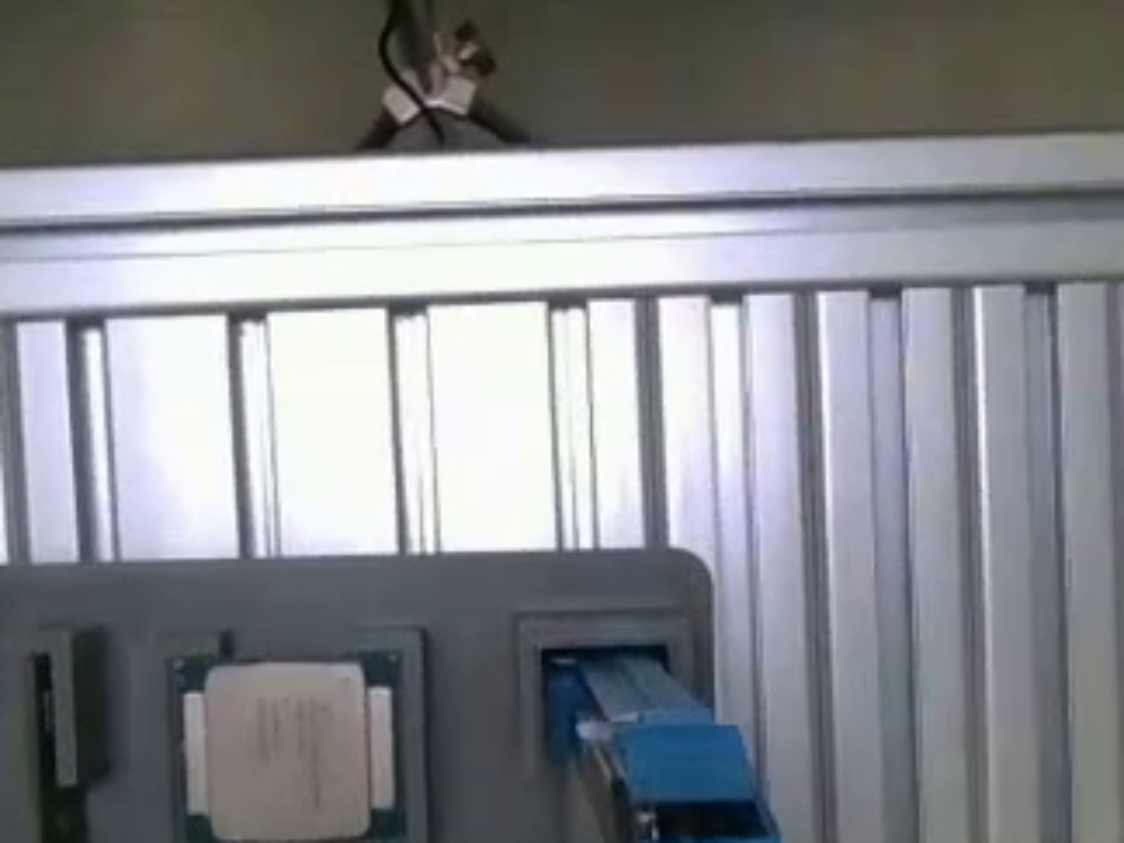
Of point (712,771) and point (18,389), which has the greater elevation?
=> It's point (712,771).
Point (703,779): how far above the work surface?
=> Its height is 15.8 centimeters.
